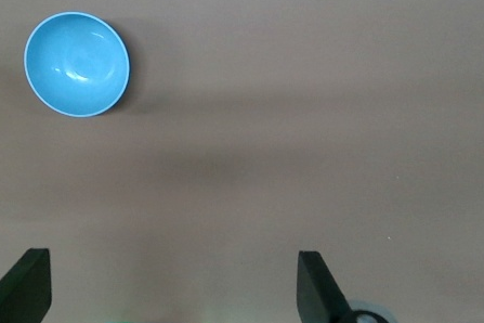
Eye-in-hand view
**Question:** In the gripper's frame, what's the up/down move from the current aim to the blue bowl at column 75, row 55? (in mm) Tell me briefly.
**Answer:** 88 millimeters up.

**Question:** tcp to the blue bowl at column 75, row 55 along the approach axis, how far
(in mm) Answer in a sentence.
**Answer:** That'd be 410 millimeters.

**Question:** What side-to-side motion aligns the claw with the blue bowl at column 75, row 55? (in mm) Tell me briefly.
**Answer:** Estimate: 162 millimeters left.

